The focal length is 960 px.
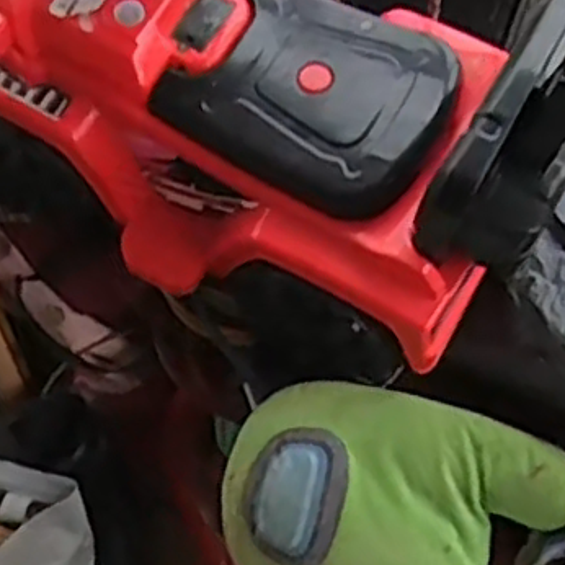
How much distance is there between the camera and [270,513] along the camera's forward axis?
84.2 cm

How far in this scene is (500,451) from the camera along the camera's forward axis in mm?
851

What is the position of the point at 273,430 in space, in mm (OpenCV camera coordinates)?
(-8, 132, 867)

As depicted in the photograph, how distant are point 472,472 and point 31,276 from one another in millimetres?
525

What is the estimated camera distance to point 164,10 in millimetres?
849

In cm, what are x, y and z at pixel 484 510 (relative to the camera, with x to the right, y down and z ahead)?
(18.0, 20.3, 85.8)

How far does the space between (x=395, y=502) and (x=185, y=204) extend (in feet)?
1.096

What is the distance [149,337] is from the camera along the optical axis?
103.5cm

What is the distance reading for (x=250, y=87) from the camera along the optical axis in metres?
0.828

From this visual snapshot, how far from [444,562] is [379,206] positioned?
0.320 m

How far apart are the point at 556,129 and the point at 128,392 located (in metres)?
0.612

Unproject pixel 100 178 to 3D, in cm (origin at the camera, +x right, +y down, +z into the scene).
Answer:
(-17.1, -9.7, 91.0)

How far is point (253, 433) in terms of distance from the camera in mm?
876

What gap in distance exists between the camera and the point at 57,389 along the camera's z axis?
112.5 centimetres

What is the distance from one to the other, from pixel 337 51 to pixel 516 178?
216 millimetres

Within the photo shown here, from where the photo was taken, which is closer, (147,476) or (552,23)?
(552,23)

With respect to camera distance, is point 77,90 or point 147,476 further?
point 147,476

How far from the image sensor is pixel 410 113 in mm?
820

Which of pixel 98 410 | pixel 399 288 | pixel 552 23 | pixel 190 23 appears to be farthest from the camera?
pixel 98 410

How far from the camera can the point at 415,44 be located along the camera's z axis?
86.7 cm

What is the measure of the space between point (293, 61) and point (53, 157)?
243mm

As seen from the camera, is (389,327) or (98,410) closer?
(389,327)

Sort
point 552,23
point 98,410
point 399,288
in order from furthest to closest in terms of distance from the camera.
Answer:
1. point 98,410
2. point 399,288
3. point 552,23
